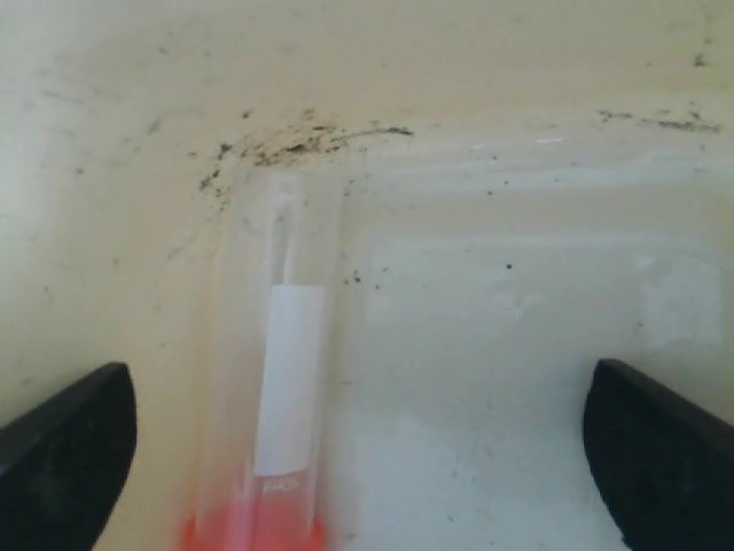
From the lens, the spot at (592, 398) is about 119 millimetres away.
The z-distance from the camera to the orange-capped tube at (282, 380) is 130 millimetres.
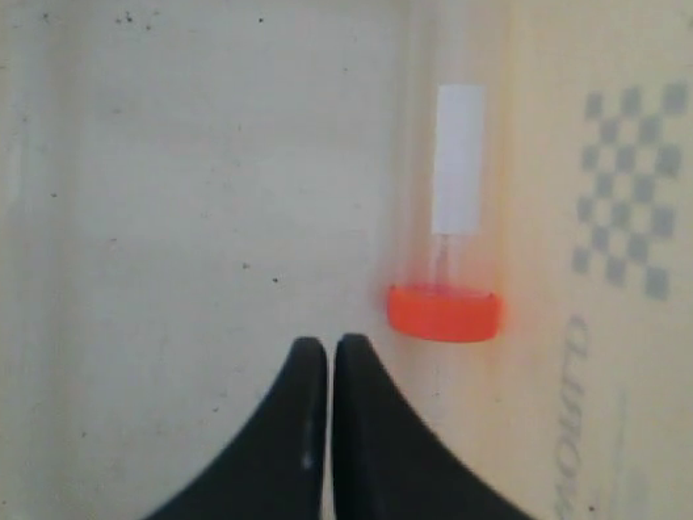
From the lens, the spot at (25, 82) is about 179 millimetres away.
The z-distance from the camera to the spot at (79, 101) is 184 millimetres.
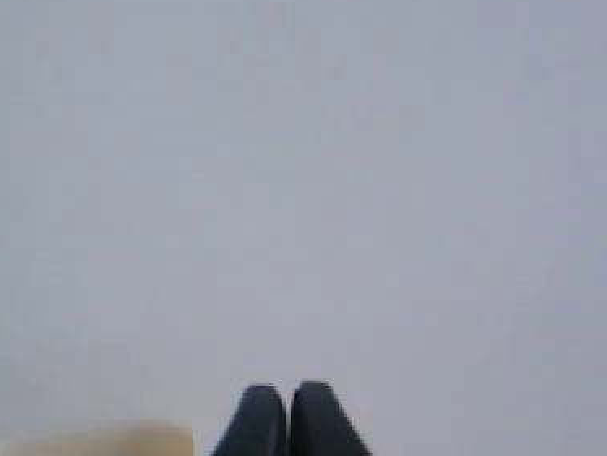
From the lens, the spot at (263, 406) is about 106 millimetres away.
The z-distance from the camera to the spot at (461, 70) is 637 millimetres.
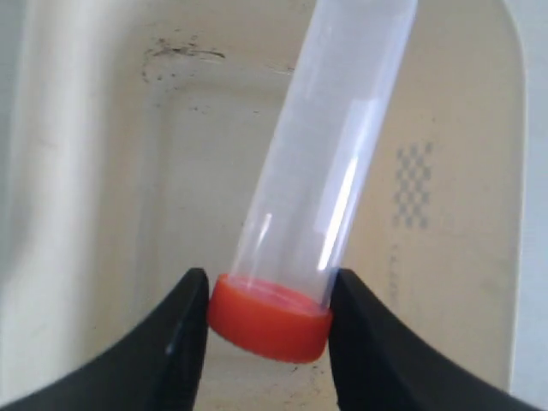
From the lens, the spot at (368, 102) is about 108 millimetres away.
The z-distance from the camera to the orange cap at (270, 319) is 95 millimetres.
